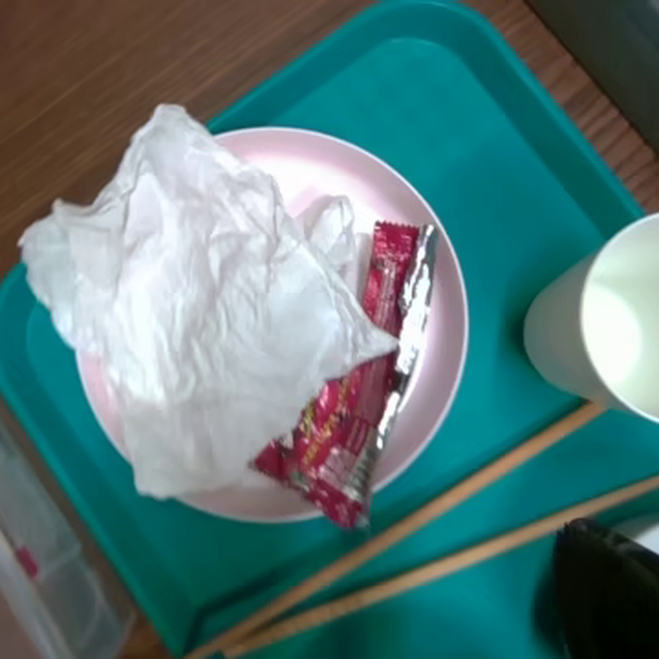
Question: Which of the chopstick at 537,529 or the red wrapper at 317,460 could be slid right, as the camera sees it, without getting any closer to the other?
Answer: The chopstick.

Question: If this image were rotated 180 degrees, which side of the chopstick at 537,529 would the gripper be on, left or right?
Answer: Right.

